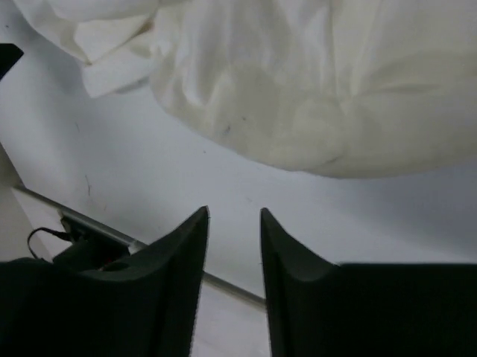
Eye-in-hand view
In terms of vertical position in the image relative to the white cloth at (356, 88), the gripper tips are further down.
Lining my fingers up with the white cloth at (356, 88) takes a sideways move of 6.5 centimetres to the right.
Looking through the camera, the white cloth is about 15.7 centimetres away.
